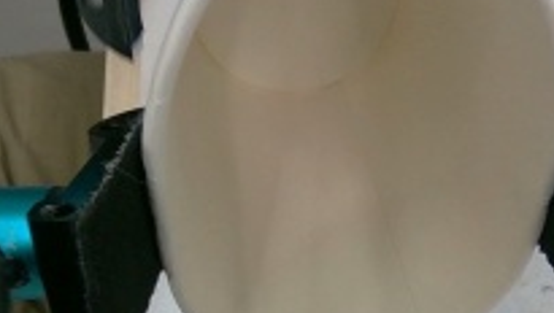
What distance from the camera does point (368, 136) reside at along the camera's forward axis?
0.485ft

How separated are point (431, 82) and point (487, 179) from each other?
2.9 centimetres

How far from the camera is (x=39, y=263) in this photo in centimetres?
7.7

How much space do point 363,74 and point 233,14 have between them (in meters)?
0.038

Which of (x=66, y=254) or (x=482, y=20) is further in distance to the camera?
(x=482, y=20)

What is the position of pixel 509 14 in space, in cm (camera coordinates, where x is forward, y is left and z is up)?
(9.7, -3.9, 2.4)

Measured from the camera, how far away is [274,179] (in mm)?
136

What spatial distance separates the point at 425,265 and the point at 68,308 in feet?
0.229

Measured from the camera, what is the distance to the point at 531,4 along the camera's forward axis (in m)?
0.092

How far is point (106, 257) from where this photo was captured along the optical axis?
0.082m

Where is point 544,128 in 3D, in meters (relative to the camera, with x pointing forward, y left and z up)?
(0.099, -0.046, 0.005)

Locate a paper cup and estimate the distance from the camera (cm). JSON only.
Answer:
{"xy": [355, 125], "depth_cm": 15.3}

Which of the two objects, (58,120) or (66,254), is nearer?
(66,254)

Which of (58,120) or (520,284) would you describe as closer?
(520,284)

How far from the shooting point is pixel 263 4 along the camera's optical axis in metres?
0.149

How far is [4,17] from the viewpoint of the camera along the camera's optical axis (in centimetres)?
107.7

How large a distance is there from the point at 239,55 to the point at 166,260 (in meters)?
0.078

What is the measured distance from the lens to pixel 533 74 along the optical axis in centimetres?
9.8
